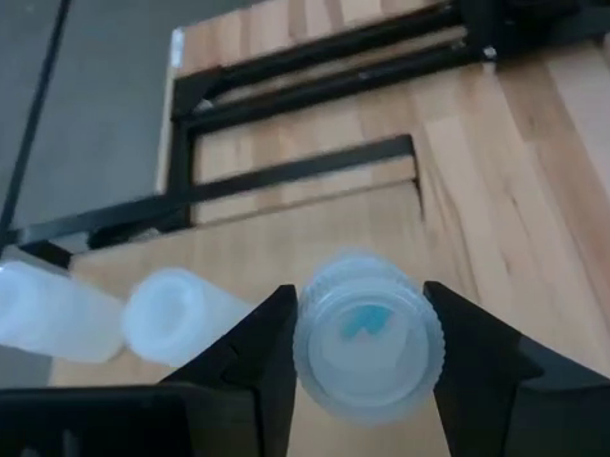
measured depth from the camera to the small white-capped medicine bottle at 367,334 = 0.084 m
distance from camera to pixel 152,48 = 1.562 m
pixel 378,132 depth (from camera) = 0.378 m
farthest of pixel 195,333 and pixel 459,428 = pixel 195,333
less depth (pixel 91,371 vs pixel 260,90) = pixel 91,371
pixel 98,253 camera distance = 0.218 m
